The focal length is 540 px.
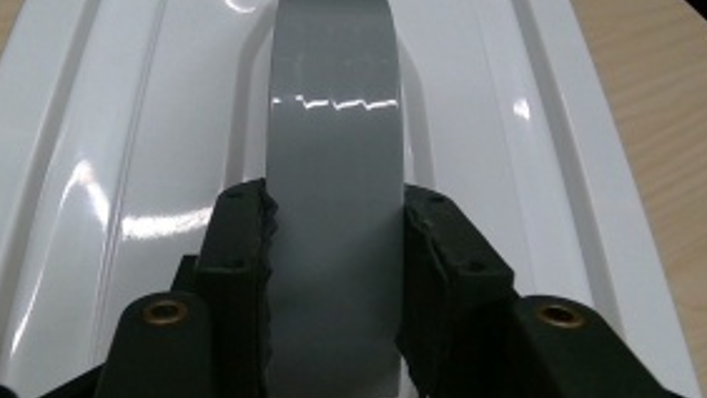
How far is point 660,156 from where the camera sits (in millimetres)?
370

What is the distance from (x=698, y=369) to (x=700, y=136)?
6.59 inches

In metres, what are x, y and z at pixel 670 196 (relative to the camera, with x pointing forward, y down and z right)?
(0.355, -0.001, 0.190)

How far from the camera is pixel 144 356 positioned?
60 millimetres

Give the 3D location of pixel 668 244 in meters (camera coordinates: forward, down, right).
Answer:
(0.334, 0.026, 0.178)

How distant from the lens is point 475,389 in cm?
8.2

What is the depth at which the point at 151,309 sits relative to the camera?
0.070 meters

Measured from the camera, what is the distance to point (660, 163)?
0.366 metres

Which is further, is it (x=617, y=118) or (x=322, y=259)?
(x=617, y=118)

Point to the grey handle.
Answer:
[334,91]

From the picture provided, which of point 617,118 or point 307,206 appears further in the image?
point 617,118

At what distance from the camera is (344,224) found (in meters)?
0.111

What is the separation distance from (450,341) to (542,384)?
1.7 cm

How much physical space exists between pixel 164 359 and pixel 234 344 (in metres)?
0.017

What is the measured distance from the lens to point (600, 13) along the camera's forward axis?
0.434m

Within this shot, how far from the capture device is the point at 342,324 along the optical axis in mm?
110

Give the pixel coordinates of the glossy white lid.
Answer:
(104, 128)

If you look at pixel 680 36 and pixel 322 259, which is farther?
pixel 680 36
